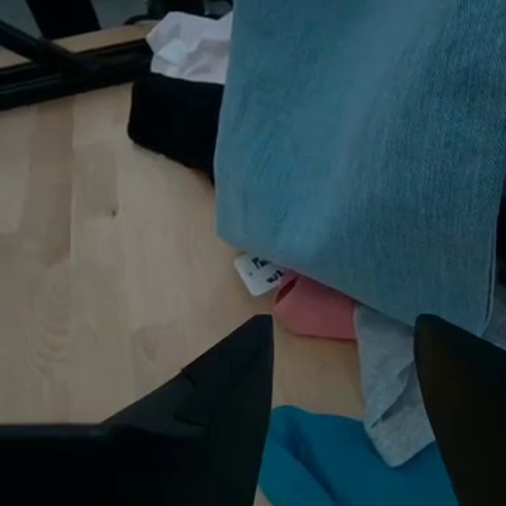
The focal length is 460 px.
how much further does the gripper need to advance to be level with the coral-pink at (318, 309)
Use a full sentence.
The coral-pink at (318, 309) lies ahead of the gripper tips, along the gripper axis, by 177 millimetres.
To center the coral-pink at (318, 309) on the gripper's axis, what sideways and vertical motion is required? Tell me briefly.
Move 1 millimetre to the right and 86 millimetres down.
